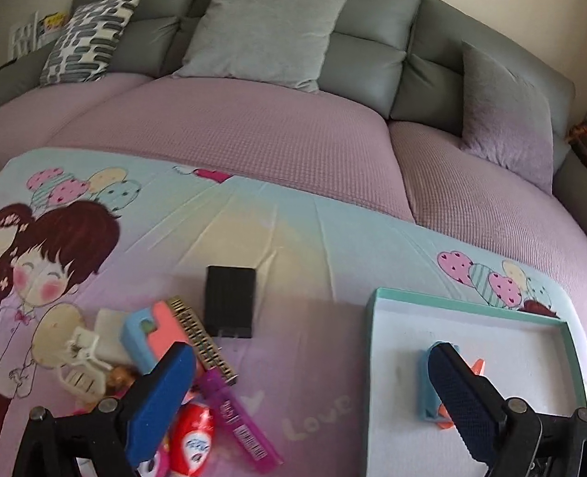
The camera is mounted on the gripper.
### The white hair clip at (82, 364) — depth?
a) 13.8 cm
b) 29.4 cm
a

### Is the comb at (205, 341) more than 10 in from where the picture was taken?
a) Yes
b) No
b

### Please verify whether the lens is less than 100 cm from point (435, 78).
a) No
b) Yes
b

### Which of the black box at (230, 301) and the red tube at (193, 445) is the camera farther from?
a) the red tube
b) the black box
b

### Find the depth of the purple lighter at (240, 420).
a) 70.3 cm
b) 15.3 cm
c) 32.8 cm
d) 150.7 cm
b

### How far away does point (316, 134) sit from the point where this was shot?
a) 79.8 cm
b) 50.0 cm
b

